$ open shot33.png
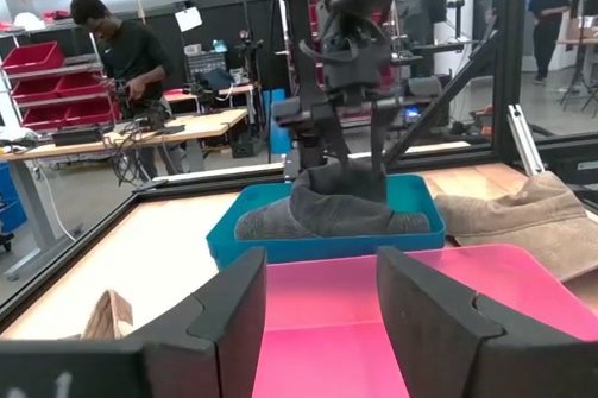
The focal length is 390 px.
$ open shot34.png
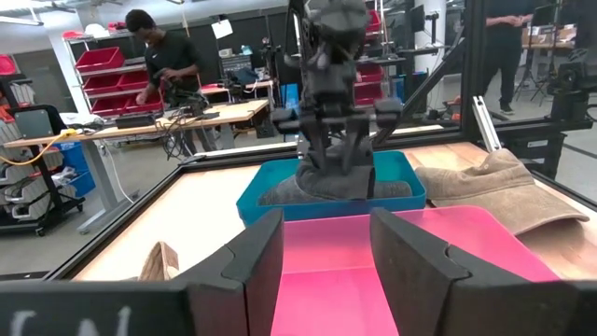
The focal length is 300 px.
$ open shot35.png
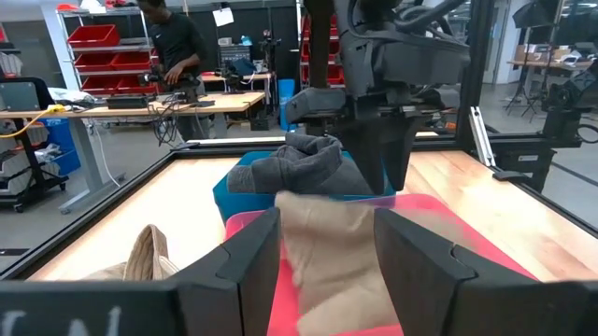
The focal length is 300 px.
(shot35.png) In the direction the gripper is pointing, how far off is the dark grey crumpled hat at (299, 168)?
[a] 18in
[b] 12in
b
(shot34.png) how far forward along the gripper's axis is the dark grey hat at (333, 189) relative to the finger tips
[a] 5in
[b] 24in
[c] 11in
c
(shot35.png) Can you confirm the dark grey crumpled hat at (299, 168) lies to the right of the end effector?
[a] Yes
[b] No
b
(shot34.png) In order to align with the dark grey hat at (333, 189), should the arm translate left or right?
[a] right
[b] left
a
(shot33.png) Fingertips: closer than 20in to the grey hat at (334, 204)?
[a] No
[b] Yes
b
